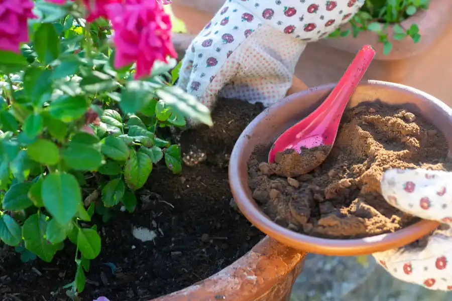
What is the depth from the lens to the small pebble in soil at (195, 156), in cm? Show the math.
Edge pixels: (182, 161), (205, 153)
Physical size across the line of sight ≈ 2.2 cm
Size in the image = √((205 - 182)² + (161 - 153)²) = 24 px
Focal length ≈ 1130 px
Distance from the camera = focal length · physical size / size in the image = 1130 · 2.2 / 24 = 103.6 cm
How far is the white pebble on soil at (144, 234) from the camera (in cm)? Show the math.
Edge pixels: (132, 232), (156, 236)
Physical size across the line of sight ≈ 2.2 cm
Size in the image = √((156 - 132)² + (236 - 232)²) = 24 px
Distance from the camera = focal length · physical size / size in the image = 1130 · 2.2 / 24 = 103.6 cm
